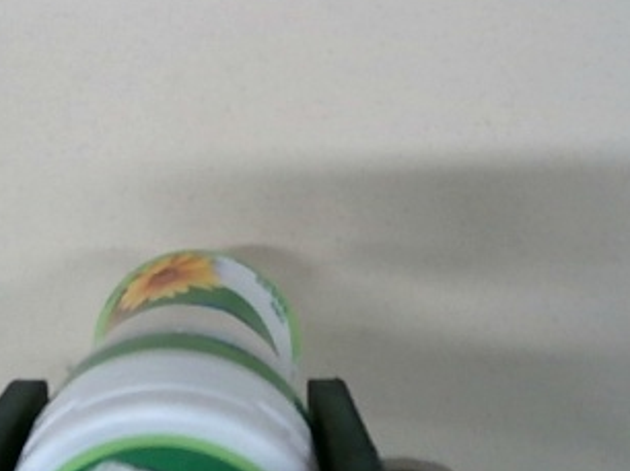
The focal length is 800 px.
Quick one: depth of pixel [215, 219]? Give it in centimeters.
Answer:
22.8cm
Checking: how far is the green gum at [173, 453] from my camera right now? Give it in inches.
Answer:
4.8in
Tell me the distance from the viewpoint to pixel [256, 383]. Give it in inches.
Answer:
5.4in
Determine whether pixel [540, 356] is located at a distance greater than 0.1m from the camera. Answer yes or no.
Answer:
yes
